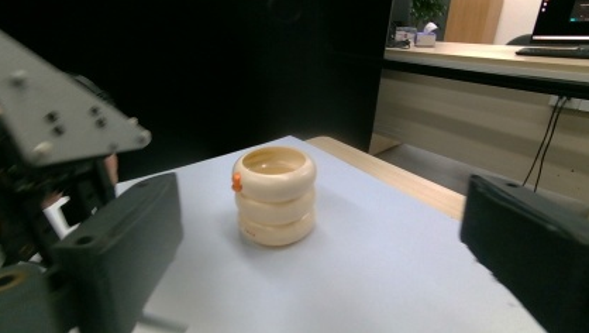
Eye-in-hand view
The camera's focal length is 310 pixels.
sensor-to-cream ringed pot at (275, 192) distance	0.335 m
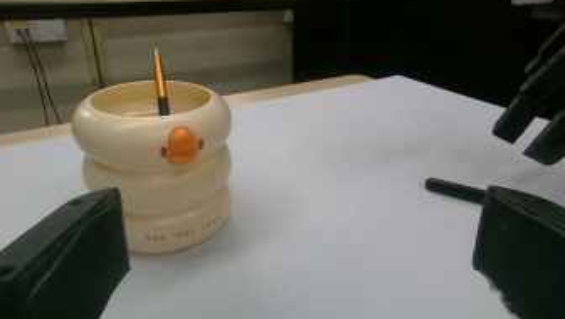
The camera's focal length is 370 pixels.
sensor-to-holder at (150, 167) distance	0.210 m
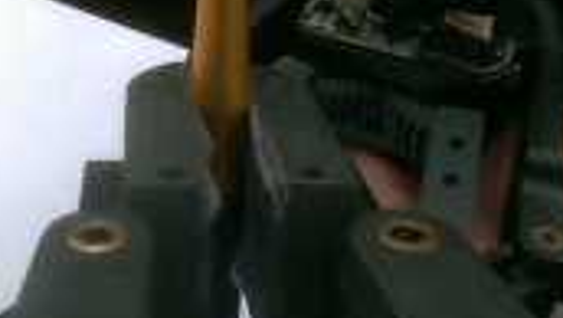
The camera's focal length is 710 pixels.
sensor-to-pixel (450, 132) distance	0.165 m
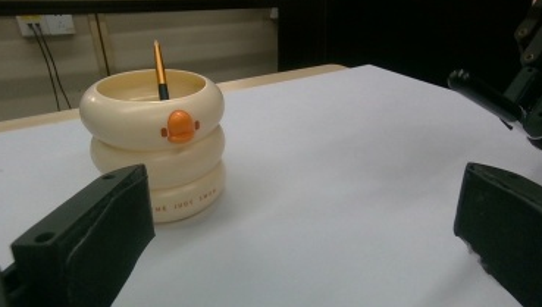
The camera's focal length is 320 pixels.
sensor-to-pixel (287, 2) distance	1.401 m
